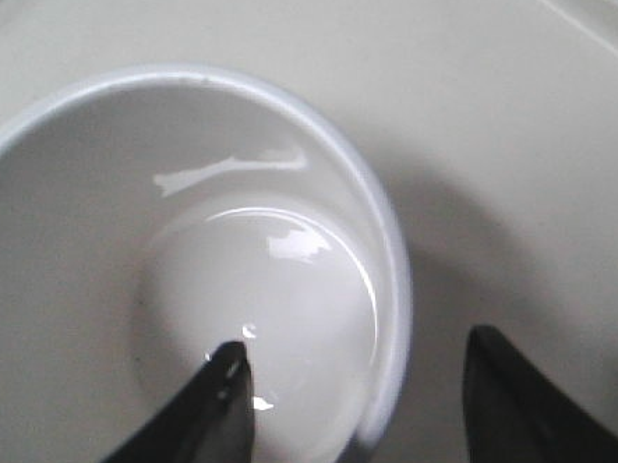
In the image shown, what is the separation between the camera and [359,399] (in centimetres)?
19.8

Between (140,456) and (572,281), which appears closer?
(140,456)

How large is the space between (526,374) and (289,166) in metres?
0.089

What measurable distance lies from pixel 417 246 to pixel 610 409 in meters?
0.070

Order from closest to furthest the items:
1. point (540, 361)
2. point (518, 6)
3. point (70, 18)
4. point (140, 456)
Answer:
point (140, 456), point (540, 361), point (518, 6), point (70, 18)

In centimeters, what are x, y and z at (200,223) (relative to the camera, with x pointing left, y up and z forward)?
(3.4, 0.2, 21.8)

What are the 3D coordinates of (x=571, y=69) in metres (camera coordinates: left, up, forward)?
(-0.083, 0.051, 0.211)

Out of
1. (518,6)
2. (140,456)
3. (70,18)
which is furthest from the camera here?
(70,18)

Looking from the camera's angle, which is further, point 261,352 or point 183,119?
point 261,352

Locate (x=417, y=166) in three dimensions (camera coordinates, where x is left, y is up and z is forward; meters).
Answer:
(-0.034, 0.020, 0.212)

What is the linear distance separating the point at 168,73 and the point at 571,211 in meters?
0.128

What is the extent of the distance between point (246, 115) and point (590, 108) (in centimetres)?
11.9

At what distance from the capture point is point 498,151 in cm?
20.9

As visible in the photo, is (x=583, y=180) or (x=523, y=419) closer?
(x=523, y=419)

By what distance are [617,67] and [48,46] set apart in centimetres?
18.7

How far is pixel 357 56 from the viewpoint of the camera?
0.222 metres

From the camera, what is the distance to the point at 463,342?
20.0 cm

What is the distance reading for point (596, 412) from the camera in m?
0.192

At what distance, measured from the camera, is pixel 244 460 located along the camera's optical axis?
10.3 cm

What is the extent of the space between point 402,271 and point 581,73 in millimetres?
123

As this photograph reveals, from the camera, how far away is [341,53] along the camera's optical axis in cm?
22.3

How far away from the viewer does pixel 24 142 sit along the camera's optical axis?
0.142 meters

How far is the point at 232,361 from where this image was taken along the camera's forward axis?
0.344ft
